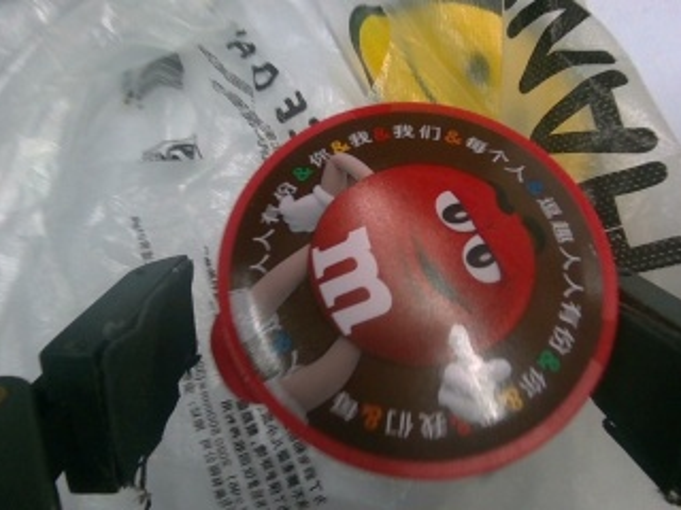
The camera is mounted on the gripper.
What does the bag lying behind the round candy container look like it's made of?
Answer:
It looks like thin, translucent plastic.
Estimate the camera's range to the brown printed label @ [416, 287]. Answer in cm. Digits only.
Answer:
7.1
Is the spot at pixel [639, 196] farther from the camera than the spot at pixel [377, 285], or is it the other way around?
Answer:
spot at pixel [639, 196]
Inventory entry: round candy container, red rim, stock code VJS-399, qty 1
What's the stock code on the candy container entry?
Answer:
VJS-399
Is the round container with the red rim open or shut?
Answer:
Shut
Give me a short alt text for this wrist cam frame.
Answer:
Round M&M's container between dark gripper jaws
how far the spot at pixel [173, 362] from the brown printed label @ [416, 287]
Answer in cm. Digits only.
Answer:
4.5
